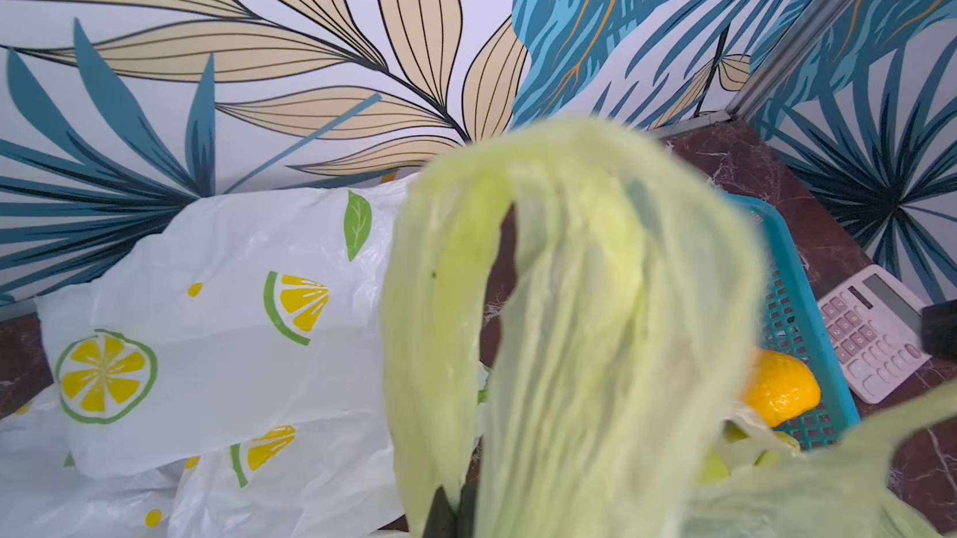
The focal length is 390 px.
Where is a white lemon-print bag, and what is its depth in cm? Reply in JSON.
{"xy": [223, 331], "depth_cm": 30.8}
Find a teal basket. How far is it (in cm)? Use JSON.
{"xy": [796, 334], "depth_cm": 41.1}
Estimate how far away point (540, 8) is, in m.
0.419
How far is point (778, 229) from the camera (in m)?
0.448
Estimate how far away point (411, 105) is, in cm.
44.8
